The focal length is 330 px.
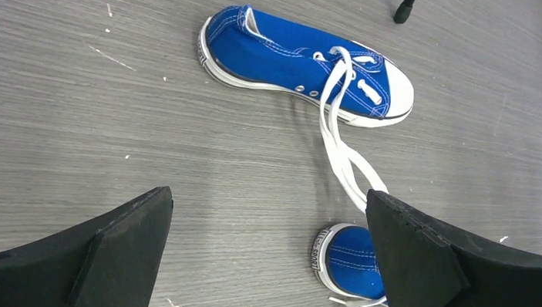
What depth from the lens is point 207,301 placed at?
272mm

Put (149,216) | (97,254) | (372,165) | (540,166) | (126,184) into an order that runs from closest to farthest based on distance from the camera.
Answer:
1. (97,254)
2. (149,216)
3. (126,184)
4. (372,165)
5. (540,166)

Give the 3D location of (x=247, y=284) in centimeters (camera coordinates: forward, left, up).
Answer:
(29.1, 2.1, -11.4)

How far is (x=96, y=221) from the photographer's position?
0.327 feet

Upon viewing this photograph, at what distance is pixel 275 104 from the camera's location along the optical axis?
1.092 feet

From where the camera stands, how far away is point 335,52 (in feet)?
1.004

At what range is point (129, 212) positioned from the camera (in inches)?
4.22

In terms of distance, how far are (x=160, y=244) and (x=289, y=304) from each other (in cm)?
21.3

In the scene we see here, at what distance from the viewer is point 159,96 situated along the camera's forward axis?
0.908 feet

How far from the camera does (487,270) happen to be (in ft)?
0.210

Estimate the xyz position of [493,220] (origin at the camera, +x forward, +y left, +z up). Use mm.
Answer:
(502, -340, -102)

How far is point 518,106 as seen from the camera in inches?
23.43

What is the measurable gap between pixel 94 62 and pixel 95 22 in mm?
33

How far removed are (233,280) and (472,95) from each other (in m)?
0.468

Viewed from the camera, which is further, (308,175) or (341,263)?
(308,175)

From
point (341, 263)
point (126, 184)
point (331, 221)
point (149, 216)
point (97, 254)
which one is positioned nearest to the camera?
point (97, 254)

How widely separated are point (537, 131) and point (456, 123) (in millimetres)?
269

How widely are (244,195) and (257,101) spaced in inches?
3.61

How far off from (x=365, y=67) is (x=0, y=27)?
1.001 feet

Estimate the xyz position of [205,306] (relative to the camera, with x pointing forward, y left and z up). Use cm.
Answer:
(27.1, 5.3, -12.5)

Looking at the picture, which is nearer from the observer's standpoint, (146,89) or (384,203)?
(384,203)

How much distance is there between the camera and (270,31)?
0.931 ft

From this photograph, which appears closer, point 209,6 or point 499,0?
point 209,6
